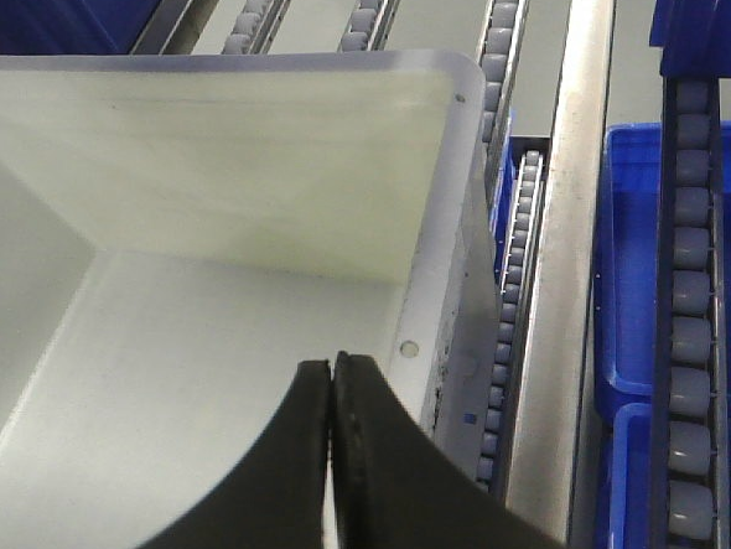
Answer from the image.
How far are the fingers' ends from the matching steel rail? Approx. 37.3 cm.
